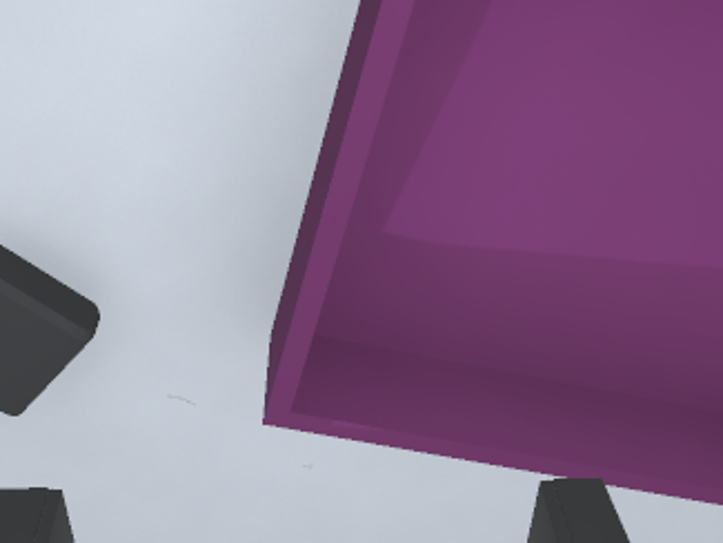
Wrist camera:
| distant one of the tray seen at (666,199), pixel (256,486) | pixel (256,486) |
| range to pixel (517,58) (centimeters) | 17 |
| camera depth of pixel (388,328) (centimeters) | 21 |
